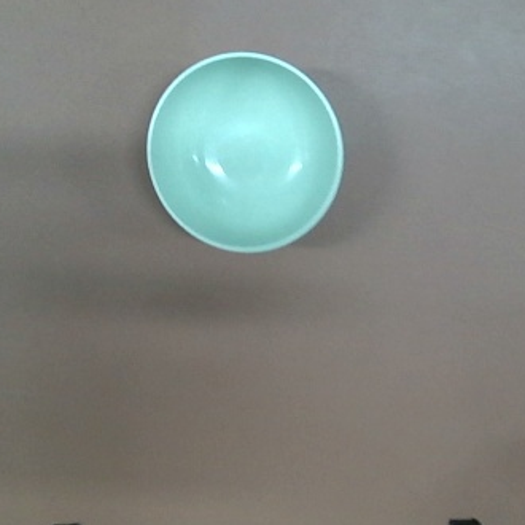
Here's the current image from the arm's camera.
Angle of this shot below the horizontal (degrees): 73
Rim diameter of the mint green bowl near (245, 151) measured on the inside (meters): 0.125
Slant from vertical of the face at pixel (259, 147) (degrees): 88
